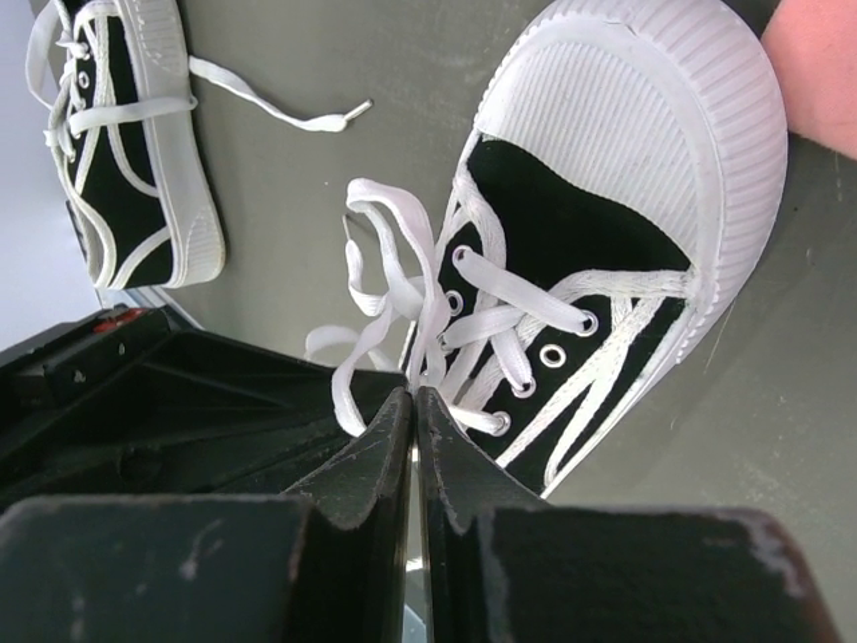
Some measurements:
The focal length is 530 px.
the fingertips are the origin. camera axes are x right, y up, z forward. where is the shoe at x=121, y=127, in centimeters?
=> -17.7, 13.6, 15.6
